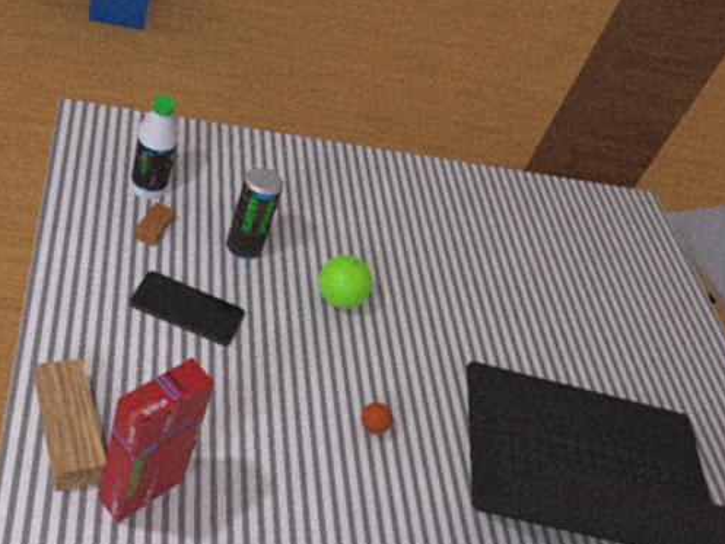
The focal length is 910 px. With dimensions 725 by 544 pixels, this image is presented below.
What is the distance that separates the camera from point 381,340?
1.256 meters

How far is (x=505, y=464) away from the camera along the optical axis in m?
1.160

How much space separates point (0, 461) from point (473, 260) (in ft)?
2.493

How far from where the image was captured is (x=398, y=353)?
4.099ft

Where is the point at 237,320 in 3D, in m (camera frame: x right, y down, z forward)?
(-0.165, 0.063, 1.190)

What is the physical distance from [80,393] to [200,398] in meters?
0.196

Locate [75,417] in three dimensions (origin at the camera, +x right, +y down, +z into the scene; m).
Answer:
(-0.314, 0.160, 0.987)

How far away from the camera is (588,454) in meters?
1.214

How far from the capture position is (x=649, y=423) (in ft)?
4.226

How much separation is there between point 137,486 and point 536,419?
55.0 centimetres

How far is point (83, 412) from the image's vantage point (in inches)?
39.19

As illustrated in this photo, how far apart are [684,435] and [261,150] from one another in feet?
2.489

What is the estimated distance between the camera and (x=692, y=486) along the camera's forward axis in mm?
1233

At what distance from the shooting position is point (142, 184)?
1284 millimetres

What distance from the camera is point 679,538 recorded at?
1.084 metres

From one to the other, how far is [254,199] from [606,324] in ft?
1.938

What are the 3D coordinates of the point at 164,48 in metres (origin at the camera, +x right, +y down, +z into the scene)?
(-0.577, -0.649, 2.612)
